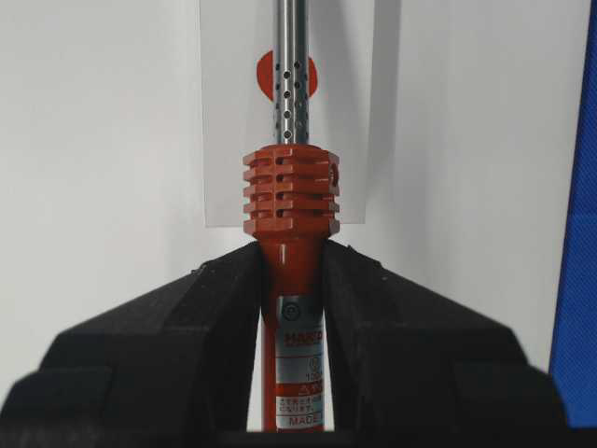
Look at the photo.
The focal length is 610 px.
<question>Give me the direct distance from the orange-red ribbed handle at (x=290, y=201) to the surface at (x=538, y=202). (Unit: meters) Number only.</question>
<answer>0.135</answer>
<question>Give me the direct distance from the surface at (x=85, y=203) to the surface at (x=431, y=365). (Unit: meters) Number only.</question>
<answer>0.173</answer>
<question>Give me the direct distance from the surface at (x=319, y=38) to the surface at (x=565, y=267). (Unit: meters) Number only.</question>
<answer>0.144</answer>
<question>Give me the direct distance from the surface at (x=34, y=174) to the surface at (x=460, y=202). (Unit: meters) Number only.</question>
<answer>0.160</answer>
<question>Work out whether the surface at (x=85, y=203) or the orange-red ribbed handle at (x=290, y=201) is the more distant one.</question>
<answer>surface at (x=85, y=203)</answer>
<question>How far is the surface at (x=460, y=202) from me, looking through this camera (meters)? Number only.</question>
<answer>0.238</answer>
